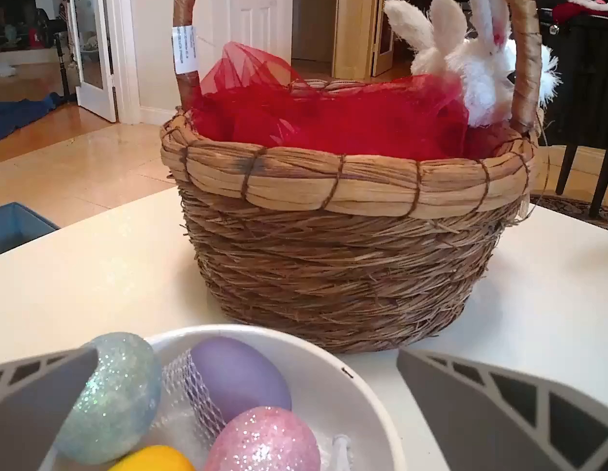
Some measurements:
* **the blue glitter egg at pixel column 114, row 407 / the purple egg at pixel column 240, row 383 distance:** 6 cm.
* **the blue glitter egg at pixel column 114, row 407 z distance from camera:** 15 cm.
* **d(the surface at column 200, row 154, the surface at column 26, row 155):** 309 cm.
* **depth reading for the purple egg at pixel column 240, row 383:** 20 cm.
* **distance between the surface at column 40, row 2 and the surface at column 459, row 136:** 515 cm.
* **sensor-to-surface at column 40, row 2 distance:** 411 cm.
